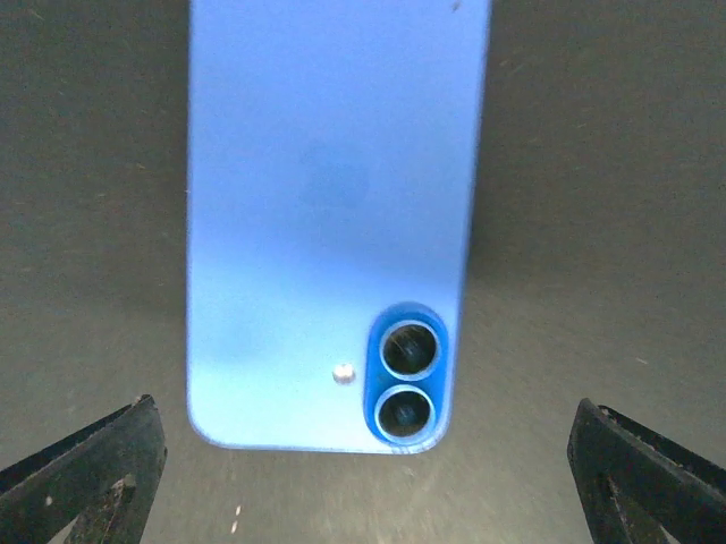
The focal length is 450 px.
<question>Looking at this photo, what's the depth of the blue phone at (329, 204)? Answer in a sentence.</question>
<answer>The depth is 10.6 cm.</answer>
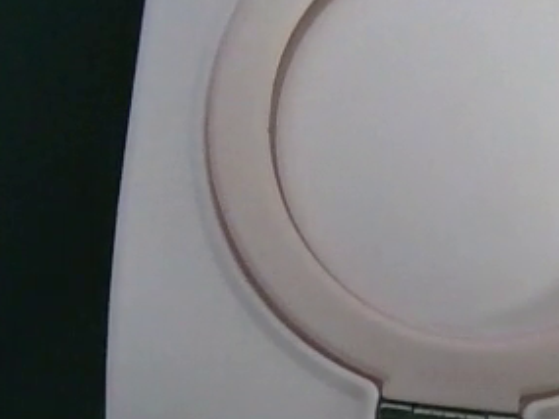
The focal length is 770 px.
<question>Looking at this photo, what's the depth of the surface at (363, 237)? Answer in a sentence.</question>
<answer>The depth is 7.8 cm.</answer>
